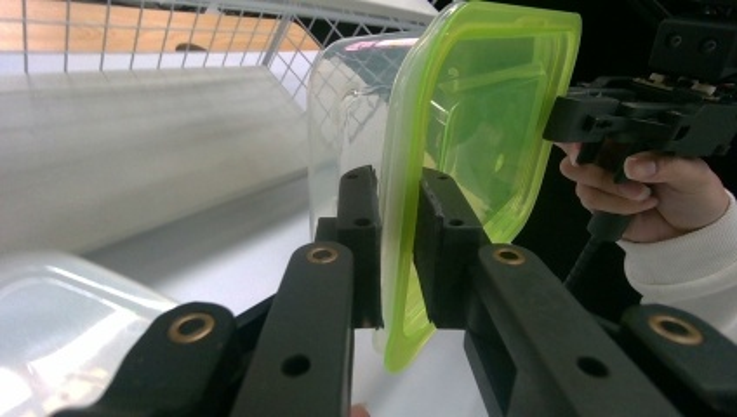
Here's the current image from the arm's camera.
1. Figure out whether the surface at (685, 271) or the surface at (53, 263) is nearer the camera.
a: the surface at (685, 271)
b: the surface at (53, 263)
b
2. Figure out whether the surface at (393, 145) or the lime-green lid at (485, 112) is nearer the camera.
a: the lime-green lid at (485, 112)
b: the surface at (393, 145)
b
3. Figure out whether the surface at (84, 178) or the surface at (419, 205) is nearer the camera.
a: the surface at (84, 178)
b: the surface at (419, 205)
b
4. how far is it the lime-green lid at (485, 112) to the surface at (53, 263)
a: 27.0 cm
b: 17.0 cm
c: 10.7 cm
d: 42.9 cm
a
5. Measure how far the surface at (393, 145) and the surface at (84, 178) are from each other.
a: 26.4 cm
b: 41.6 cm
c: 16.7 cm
a
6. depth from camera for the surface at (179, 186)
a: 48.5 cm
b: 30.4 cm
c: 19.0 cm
b
